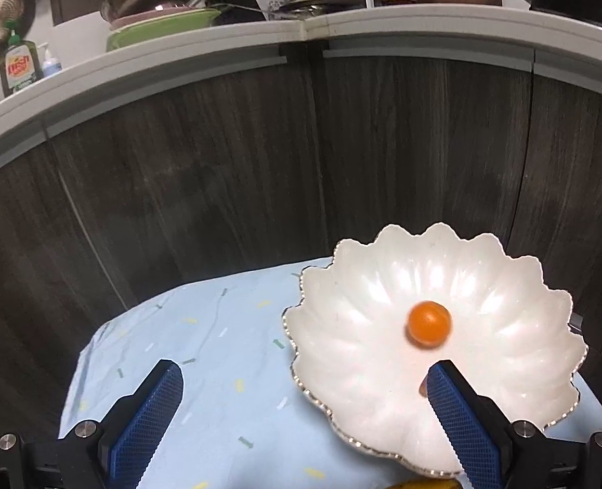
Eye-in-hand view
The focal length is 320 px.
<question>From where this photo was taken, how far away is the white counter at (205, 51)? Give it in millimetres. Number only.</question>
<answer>378</answer>
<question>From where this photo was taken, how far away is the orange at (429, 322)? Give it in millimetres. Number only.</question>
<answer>277</answer>
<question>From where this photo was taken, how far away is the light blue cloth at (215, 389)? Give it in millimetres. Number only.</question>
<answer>289</answer>
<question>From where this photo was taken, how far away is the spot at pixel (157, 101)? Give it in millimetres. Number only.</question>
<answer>382</answer>
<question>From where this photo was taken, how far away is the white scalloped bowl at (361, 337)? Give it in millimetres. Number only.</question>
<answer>319</answer>
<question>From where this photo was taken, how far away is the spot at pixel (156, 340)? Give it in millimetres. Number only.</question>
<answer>350</answer>
